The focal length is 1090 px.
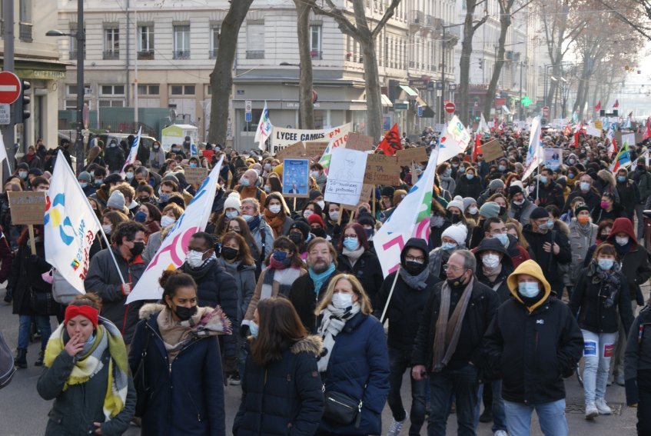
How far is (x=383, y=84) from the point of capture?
64.5 metres

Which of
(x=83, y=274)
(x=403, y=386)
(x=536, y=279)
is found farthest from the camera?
(x=403, y=386)

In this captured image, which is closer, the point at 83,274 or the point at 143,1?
the point at 83,274

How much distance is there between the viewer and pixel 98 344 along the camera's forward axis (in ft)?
17.3

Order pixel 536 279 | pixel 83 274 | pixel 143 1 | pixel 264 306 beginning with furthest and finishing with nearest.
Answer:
pixel 143 1 > pixel 83 274 > pixel 536 279 > pixel 264 306

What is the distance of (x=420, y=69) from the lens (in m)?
73.8

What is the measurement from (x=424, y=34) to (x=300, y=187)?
61079mm

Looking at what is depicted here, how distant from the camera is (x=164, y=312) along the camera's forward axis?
5.52 m

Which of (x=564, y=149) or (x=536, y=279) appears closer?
(x=536, y=279)

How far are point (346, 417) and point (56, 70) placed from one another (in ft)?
96.0

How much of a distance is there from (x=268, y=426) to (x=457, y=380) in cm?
215

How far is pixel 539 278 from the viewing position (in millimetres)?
6523

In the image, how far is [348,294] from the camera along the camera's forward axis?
606 centimetres

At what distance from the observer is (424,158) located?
16.7m

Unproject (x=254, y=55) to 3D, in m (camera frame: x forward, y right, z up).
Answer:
(54.34, -3.58, 8.12)

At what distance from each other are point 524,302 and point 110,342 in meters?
2.58

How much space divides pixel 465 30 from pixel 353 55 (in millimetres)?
7199

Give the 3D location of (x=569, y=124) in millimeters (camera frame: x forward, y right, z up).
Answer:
(58844, 13212, 5085)

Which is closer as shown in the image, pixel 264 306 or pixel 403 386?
pixel 264 306

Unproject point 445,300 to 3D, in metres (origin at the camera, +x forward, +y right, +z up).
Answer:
(6.93, 0.77, -0.53)

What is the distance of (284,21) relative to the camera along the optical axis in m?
53.6

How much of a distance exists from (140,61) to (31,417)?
161 feet

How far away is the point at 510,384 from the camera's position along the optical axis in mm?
6551
